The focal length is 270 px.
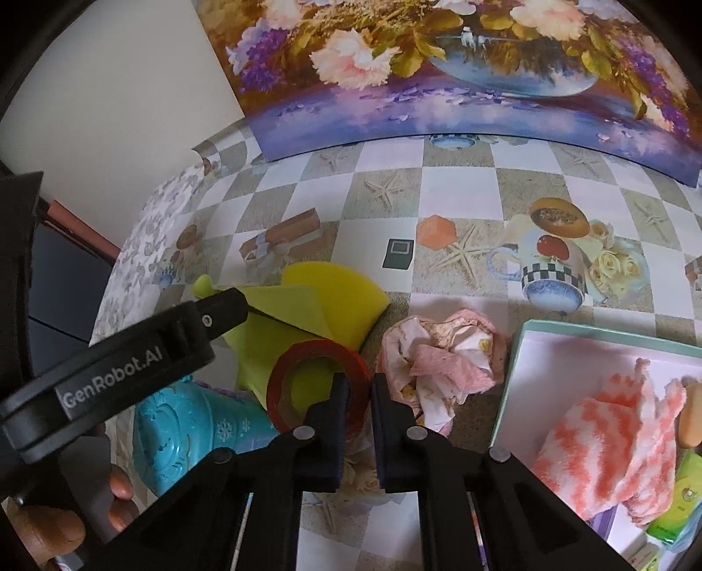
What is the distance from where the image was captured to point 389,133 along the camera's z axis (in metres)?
0.241

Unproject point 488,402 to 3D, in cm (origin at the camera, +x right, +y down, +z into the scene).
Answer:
(7.8, 5.5, 13.9)

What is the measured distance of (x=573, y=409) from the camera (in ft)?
0.322

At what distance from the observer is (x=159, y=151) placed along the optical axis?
412 mm

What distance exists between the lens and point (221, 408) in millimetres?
122

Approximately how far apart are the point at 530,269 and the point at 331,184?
7.70 inches

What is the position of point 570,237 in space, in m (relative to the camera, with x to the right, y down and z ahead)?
(0.160, -0.053, 0.149)

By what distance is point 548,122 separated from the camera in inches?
6.45

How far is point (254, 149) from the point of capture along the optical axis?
0.337m

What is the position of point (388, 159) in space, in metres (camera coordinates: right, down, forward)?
(0.032, -0.147, 0.234)

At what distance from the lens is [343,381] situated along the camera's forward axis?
0.366ft

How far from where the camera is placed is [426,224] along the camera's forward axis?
194 mm

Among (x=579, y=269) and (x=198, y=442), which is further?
(x=579, y=269)

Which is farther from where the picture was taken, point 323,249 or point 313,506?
point 323,249

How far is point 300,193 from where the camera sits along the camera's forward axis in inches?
10.18

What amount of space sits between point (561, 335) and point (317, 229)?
20.6 centimetres

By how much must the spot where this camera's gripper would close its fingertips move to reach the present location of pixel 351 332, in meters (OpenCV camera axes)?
(-0.004, -0.023, 0.033)

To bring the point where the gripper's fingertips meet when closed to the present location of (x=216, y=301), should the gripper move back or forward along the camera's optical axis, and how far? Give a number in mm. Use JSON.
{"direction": "back", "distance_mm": 18}

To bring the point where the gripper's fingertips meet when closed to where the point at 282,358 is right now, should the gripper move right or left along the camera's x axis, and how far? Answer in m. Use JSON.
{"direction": "left", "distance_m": 0.038}

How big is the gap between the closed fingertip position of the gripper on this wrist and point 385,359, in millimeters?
20

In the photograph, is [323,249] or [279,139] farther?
[279,139]

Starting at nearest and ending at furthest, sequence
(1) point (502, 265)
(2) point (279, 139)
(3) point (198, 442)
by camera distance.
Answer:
(3) point (198, 442), (1) point (502, 265), (2) point (279, 139)

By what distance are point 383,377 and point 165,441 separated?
0.391 feet

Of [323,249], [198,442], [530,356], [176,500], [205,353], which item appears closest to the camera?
[176,500]

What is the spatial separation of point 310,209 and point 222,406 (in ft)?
0.630

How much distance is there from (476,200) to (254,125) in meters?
0.276
